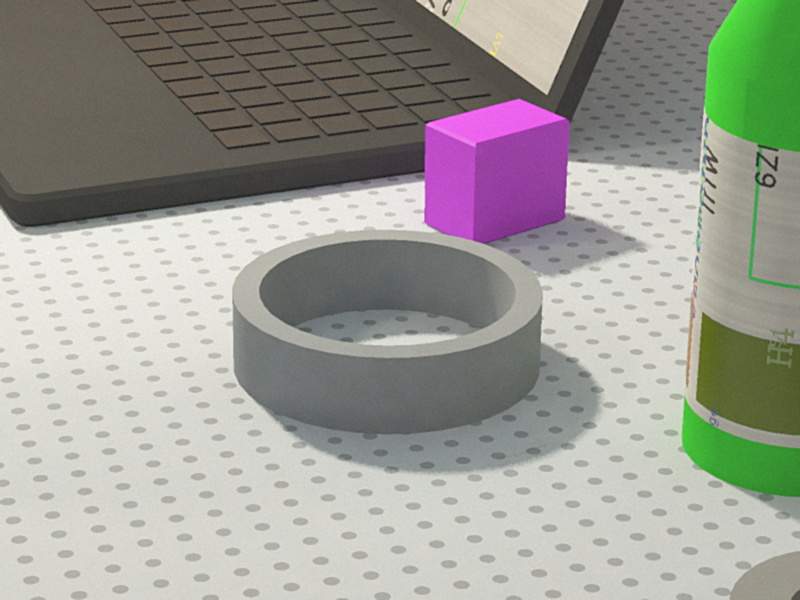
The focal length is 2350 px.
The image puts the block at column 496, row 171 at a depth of 77.8 centimetres.
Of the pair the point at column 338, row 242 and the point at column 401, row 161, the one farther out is the point at column 401, row 161.
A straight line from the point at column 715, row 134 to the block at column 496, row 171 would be 17.5 centimetres long.
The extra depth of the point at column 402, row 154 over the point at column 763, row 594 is 28.7 centimetres.
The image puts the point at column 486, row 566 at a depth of 59.8 centimetres.
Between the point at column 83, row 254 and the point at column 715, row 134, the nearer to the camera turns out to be the point at column 715, row 134.
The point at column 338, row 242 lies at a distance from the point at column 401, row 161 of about 11.9 centimetres.
